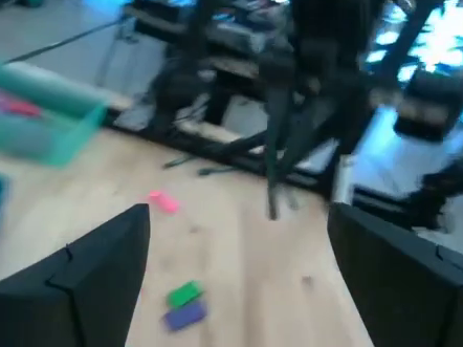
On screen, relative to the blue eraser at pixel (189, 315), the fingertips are higher.
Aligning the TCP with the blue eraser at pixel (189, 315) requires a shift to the left.
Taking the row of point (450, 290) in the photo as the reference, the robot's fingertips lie above it.
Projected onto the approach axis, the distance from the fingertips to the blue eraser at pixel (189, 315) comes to 191 millimeters.
